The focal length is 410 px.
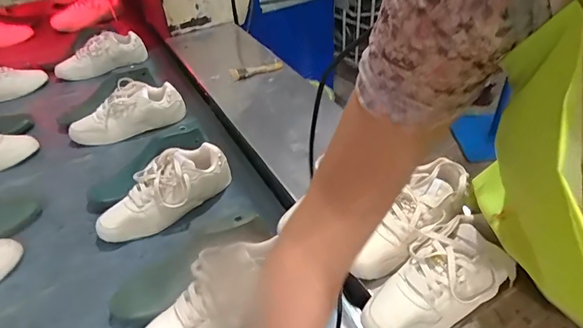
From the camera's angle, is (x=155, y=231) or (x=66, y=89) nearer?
(x=155, y=231)

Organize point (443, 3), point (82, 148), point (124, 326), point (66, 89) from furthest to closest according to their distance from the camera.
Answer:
1. point (66, 89)
2. point (82, 148)
3. point (124, 326)
4. point (443, 3)

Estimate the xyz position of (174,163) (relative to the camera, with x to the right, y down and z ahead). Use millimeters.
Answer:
(-208, 0, 726)

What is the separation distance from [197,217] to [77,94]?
1.903 ft

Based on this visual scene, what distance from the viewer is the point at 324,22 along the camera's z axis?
5.606 feet

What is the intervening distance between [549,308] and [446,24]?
0.48 m

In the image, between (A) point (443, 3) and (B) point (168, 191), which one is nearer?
(A) point (443, 3)

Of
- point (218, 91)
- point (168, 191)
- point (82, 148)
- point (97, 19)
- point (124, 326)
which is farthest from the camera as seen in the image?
point (97, 19)

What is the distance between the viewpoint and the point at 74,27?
1.41 meters

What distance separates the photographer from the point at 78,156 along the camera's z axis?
889 millimetres

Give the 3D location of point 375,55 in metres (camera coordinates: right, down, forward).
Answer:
(0.054, -0.070, 0.261)

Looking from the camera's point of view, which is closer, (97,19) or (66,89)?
(66,89)

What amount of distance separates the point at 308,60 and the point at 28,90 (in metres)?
1.01

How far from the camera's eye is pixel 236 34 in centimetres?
127.9

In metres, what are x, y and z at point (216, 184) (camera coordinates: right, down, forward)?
(-0.142, 0.039, 0.767)

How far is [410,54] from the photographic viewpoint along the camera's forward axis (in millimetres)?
242

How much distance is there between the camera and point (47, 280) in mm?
653

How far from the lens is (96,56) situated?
3.763ft

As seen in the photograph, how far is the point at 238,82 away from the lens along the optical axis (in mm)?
1025

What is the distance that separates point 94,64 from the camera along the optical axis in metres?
1.17

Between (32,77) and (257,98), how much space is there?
65.1 centimetres

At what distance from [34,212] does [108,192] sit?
15.2 centimetres

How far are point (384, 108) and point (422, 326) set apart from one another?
35.6 cm
